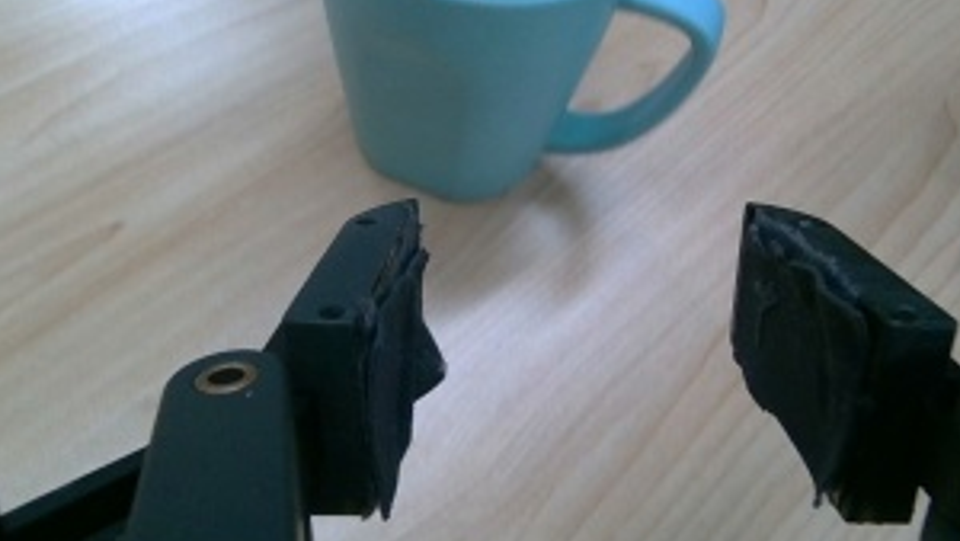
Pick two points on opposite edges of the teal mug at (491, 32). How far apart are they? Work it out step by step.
True span ≈ 10.9 cm
Edge pixels: (331, 32), (721, 32)
Span in pixels = 721 - 331 = 390 px
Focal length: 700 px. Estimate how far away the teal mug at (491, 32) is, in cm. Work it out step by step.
Depth = focal length · true span / span in pixels = 700 · 10.9 / 390 = 19.6 cm
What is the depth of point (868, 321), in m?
0.074
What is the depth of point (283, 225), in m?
0.231
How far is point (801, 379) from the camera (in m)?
0.087
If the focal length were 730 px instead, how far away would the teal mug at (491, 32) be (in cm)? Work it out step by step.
Depth = focal length · true span / span in pixels = 730 · 10.9 / 390 = 20.4 cm
